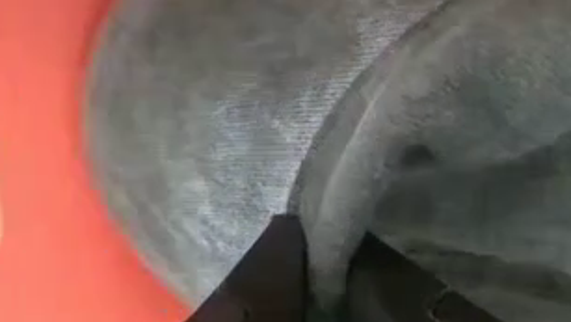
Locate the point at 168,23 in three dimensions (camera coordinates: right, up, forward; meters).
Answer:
(-0.024, 0.028, 0.121)

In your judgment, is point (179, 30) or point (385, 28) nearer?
point (385, 28)

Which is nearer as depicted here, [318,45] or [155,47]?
[318,45]

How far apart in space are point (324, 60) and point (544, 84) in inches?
1.34

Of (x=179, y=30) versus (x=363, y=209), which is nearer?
(x=363, y=209)

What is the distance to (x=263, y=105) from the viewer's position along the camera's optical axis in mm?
106

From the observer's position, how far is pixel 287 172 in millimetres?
104

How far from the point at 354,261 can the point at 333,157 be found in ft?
0.057

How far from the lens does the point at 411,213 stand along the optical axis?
10.7cm

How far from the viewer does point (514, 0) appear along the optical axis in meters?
0.090

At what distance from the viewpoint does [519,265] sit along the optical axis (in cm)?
11.7

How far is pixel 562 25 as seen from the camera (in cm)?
8.8

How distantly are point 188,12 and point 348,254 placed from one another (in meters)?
0.060

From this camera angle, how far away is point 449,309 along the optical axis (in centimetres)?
7.2

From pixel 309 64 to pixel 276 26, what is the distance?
11mm

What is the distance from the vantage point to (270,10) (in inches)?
4.27

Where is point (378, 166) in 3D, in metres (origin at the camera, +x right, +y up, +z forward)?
(0.014, -0.001, 0.091)

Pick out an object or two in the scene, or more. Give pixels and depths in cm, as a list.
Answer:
- dark grey hat [443,121]: 9.2 cm
